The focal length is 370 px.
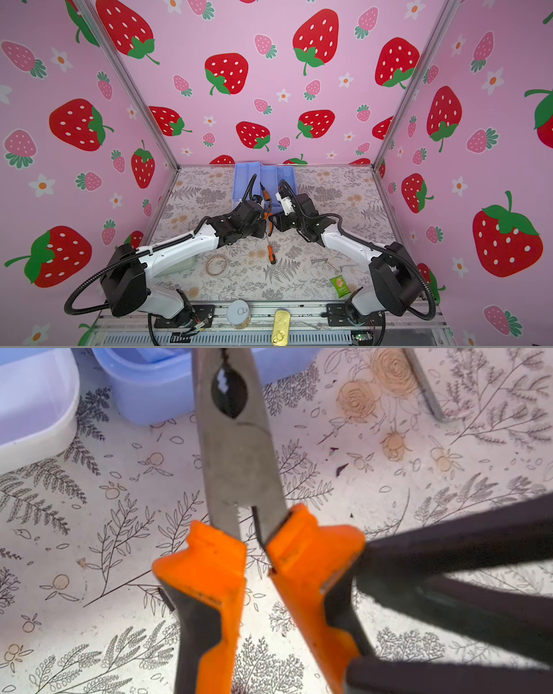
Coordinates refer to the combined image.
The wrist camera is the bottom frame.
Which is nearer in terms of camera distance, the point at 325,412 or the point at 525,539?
the point at 525,539

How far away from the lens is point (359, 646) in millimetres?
90

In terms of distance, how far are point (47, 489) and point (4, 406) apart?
0.052 m

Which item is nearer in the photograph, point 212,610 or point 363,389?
point 212,610

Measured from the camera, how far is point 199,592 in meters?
0.077

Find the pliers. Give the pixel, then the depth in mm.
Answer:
(233,437), 84 mm

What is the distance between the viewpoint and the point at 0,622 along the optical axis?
175 millimetres

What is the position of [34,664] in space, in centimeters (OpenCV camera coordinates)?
(-13.1, 7.3, 17.9)

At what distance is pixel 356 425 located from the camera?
0.888 feet

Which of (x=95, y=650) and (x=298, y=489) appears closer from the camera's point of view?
(x=95, y=650)

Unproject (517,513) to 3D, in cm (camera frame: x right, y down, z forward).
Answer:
(4.5, -0.2, 8.2)

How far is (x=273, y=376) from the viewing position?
23.8 cm

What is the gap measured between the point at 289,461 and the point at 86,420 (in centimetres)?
13.3

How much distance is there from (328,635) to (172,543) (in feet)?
0.486

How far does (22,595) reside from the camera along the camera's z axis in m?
0.181

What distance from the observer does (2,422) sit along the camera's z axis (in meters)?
0.184

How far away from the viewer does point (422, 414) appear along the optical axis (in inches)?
11.44

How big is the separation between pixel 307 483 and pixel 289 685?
11.7cm
